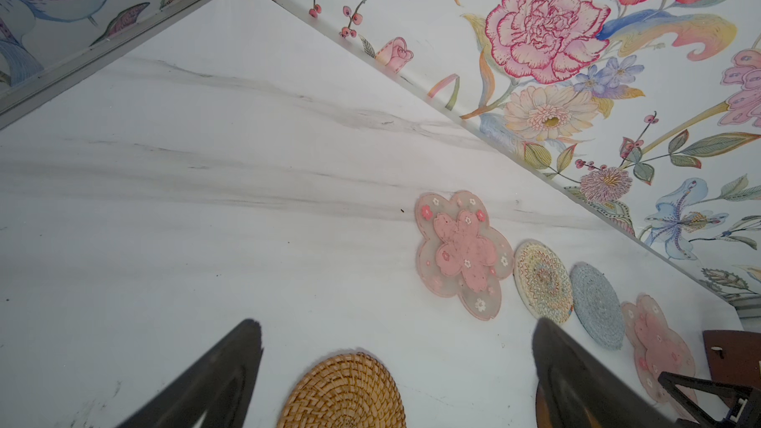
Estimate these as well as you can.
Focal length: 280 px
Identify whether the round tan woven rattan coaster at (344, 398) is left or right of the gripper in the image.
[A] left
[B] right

[A] left

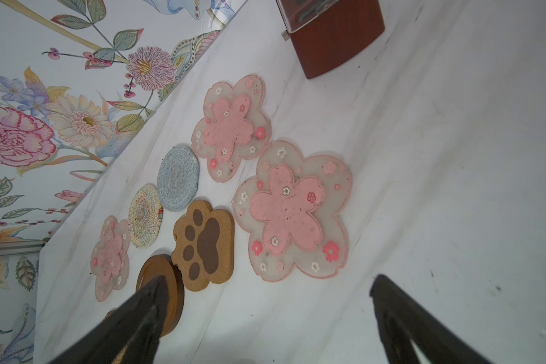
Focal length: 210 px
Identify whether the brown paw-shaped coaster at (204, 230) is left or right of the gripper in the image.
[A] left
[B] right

[A] left

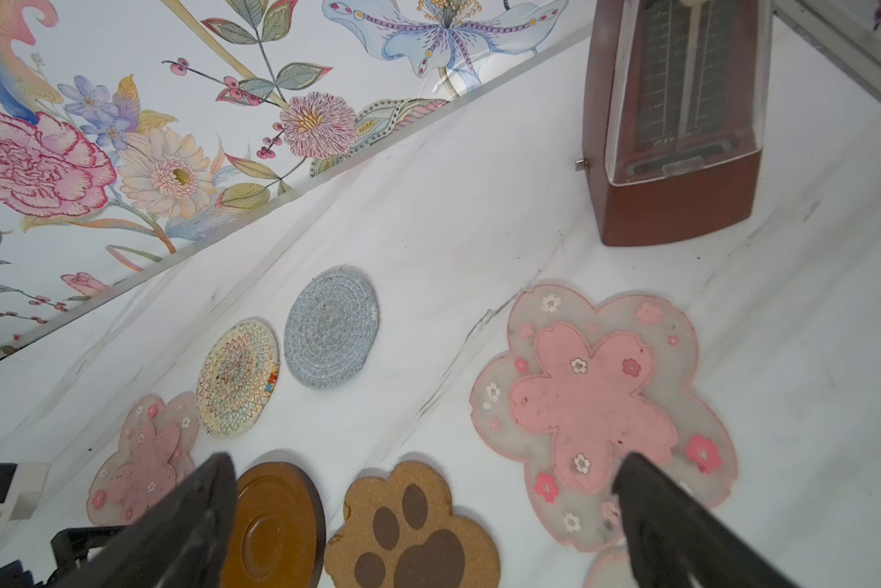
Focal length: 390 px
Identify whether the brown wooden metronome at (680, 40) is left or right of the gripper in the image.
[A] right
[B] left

[A] right

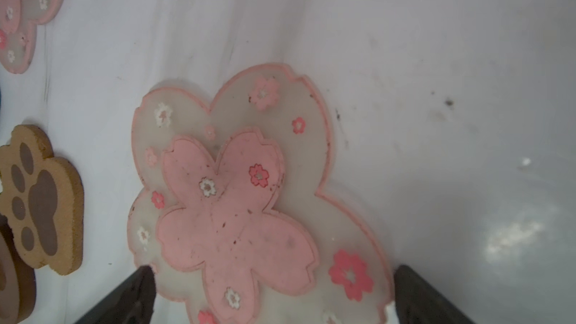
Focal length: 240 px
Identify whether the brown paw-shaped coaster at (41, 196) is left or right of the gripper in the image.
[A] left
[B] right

[A] left

